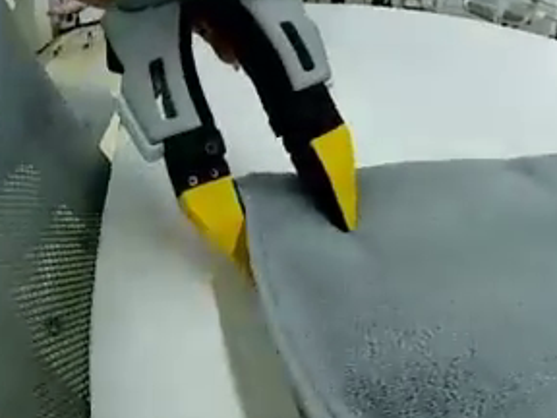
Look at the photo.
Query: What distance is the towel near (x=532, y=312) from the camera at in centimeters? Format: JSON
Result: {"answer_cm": 14.5}
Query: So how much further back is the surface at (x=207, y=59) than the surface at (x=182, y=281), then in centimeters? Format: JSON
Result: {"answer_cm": 23.6}
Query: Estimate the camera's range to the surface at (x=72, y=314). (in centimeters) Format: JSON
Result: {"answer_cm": 16.0}
